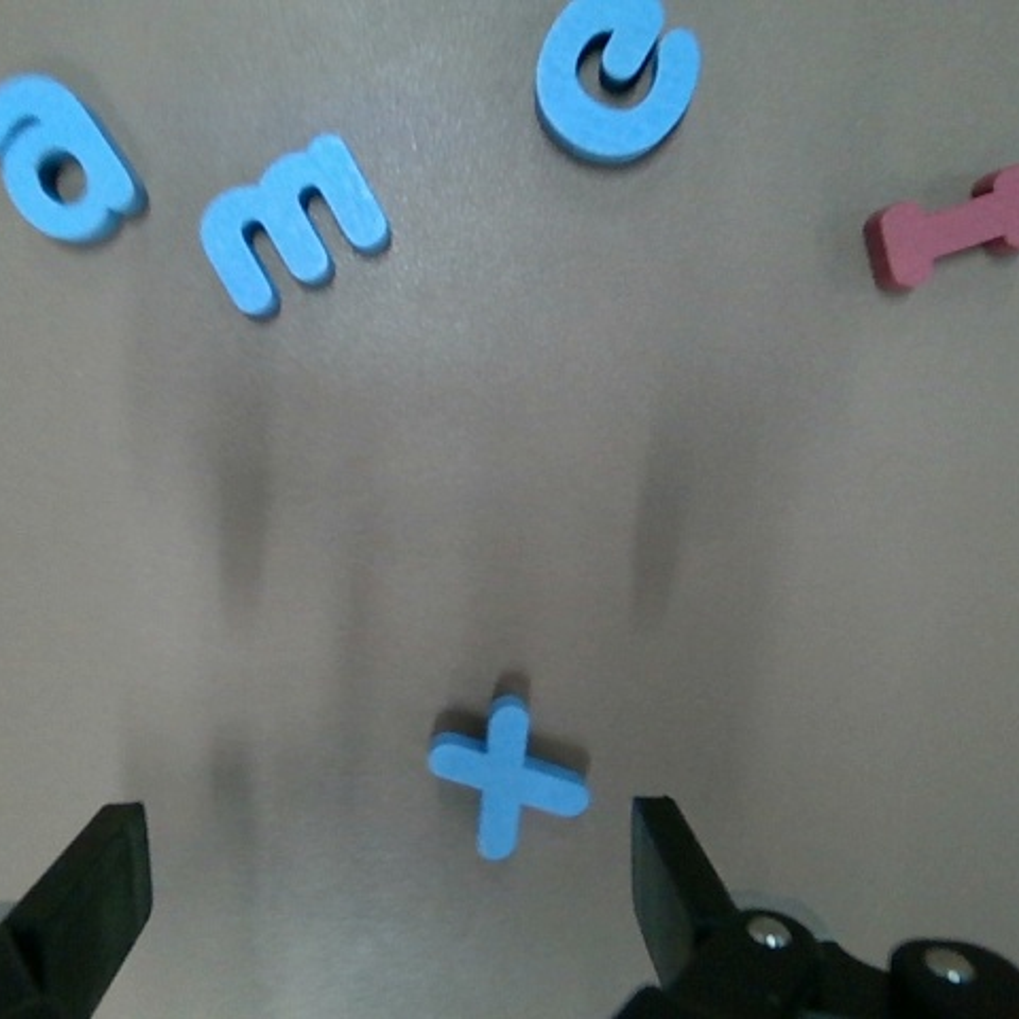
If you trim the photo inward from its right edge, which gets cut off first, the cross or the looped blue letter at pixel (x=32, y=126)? The cross
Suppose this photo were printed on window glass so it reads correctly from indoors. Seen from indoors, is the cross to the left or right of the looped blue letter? Right
